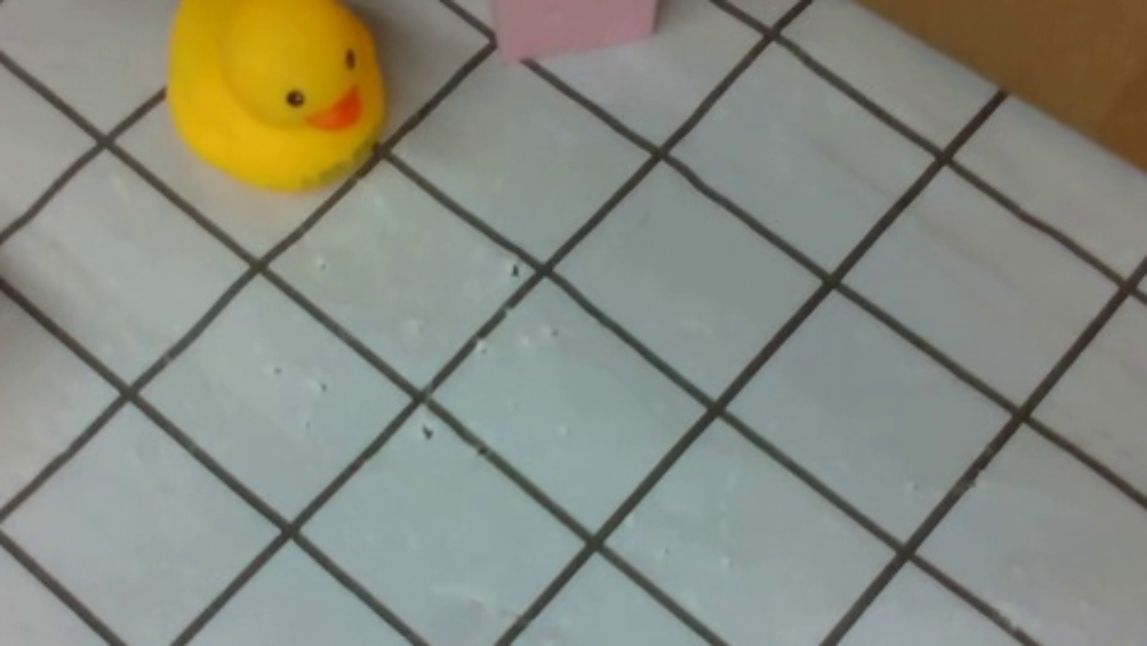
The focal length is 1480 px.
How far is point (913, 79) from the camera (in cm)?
33.7
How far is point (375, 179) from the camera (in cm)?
33.1
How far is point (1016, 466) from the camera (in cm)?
30.6
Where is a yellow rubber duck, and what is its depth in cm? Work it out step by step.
Position in the image: (277, 101)
Edge pixels: (170, 75), (382, 90)
Apparent size = sqrt((382 - 170)**2 + (90 - 75)**2) = 213 px
Real size ~ 4.6 cm
Depth = focal length * real size / apparent size = 1480 * 4.6 / 213 = 32.0 cm
